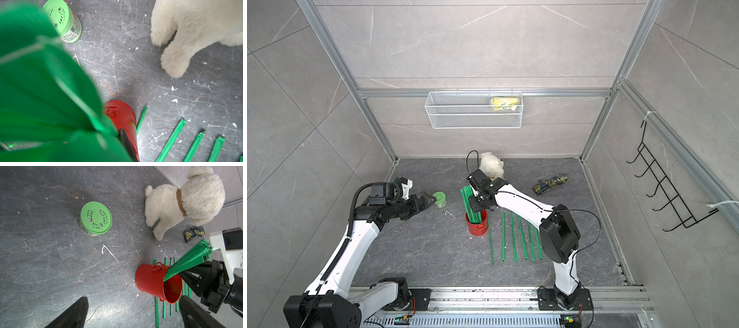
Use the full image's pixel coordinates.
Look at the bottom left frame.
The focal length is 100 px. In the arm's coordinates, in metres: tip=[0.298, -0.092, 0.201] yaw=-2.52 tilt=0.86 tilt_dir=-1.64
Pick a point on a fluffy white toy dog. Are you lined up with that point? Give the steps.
Fluffy white toy dog: at (168, 204)
Spot straight below the gripper: (90, 279)
Offset right in the image ≈ 0.198 m
Offset up in the image ≈ 0.211 m
Image right, in the arm's axes = (cos(yaw), sin(yaw)) = (cos(-2.52), sin(-2.52)) = (-0.813, -0.582)
Image up, in the arm's axes = (-sin(yaw), cos(yaw)) = (0.582, -0.813)
Move = offset right · image right + offset up · image up = 0.198 · (-0.813, -0.582) + 0.211 · (0.582, -0.813) = (-0.038, -0.287) m
New position = tip + move = (0.298, -0.092) + (-0.038, -0.287) = (0.260, -0.379) m
Distance to move = √((-0.038)² + (-0.287)²) = 0.290 m
Lined up (within 0.02 m)? 0.290 ≥ 0.02, so no
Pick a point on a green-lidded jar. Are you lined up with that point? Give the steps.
Green-lidded jar: at (96, 218)
Spot straight below the gripper: (90, 279)
Offset right in the image ≈ -0.008 m (measured in the arm's xy plane; from this camera angle, the point appears right of the landing spot)
Offset up in the image ≈ 0.130 m
Image right, in the arm's axes = (cos(yaw), sin(yaw)) = (cos(-2.52), sin(-2.52)) = (-0.813, -0.582)
Image up, in the arm's axes = (-sin(yaw), cos(yaw)) = (0.582, -0.813)
Move = offset right · image right + offset up · image up = -0.008 · (-0.813, -0.582) + 0.130 · (0.582, -0.813) = (0.082, -0.101) m
New position = tip + move = (0.298, -0.092) + (0.082, -0.101) = (0.380, -0.193) m
Distance to move = √(0.082² + (-0.101)²) = 0.130 m
Lined up (within 0.02 m)? 0.130 ≥ 0.02, so no
